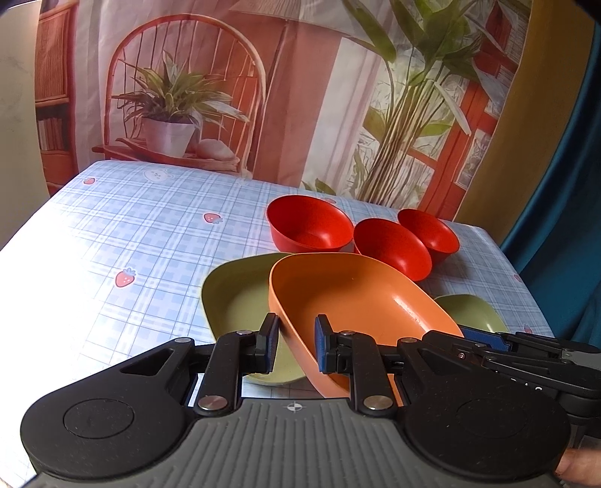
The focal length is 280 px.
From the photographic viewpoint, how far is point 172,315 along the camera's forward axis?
0.26 meters

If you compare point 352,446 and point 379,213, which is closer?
point 352,446

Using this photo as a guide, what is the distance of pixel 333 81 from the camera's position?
1.484 feet

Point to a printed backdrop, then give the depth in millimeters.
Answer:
(301, 94), 476 millimeters

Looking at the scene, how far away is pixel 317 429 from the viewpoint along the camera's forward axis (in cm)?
5.1

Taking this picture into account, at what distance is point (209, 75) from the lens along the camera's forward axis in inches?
17.75

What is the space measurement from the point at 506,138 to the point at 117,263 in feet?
2.46

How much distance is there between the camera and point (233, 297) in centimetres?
28.1

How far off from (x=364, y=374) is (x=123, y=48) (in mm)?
678

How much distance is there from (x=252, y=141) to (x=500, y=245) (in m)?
0.74

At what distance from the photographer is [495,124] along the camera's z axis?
0.44m

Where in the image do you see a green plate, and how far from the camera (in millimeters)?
(237, 304), 278 millimeters

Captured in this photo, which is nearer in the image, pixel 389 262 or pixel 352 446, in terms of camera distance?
pixel 352 446

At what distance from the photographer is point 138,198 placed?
38.4 centimetres

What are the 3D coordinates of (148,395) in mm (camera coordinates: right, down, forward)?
(-36, 36, 57)

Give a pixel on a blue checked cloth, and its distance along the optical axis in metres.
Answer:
(132, 240), 0.317 metres

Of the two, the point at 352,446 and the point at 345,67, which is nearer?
the point at 352,446

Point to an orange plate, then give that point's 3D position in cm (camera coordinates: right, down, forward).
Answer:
(349, 300), at (4.1, 3.6, 20.3)

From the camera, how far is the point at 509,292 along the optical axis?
40.9cm

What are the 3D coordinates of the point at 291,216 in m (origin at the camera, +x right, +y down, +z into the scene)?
(-0.003, -0.048, 0.384)

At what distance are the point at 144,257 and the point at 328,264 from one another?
221mm

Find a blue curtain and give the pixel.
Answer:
(564,188)
